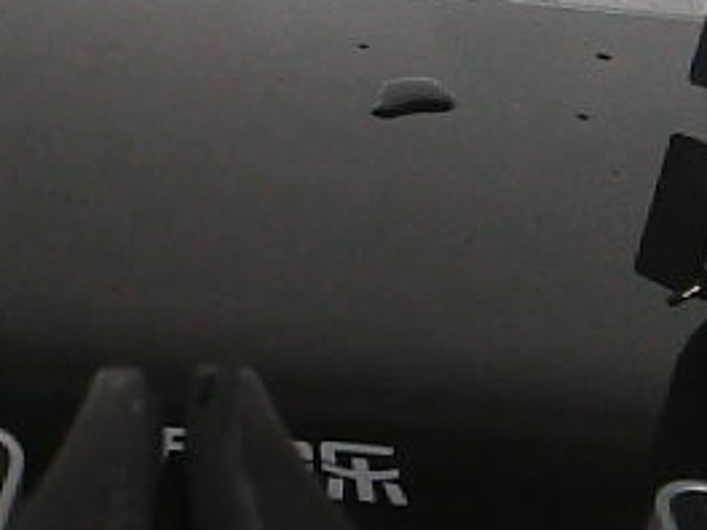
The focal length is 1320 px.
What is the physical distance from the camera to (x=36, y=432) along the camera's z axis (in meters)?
0.245

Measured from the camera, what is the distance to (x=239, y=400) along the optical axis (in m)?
0.099

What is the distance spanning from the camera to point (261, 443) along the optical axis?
0.092 metres

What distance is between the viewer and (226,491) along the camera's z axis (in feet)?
0.286
